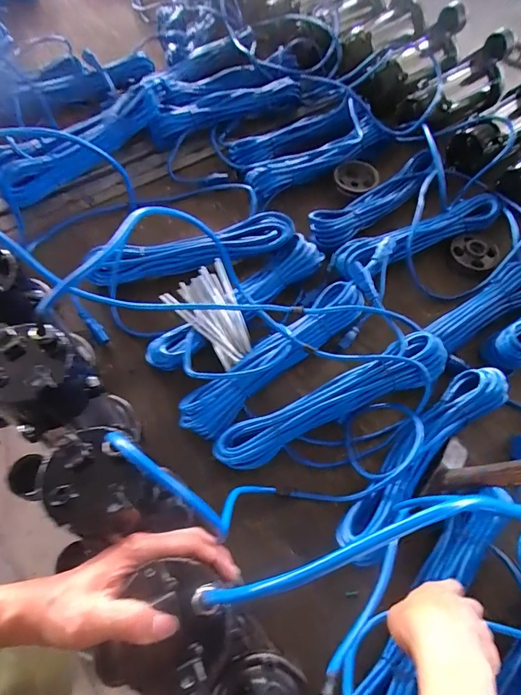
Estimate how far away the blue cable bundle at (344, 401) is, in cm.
58.4
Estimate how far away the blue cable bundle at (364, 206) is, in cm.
79.7
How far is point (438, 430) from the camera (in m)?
0.546
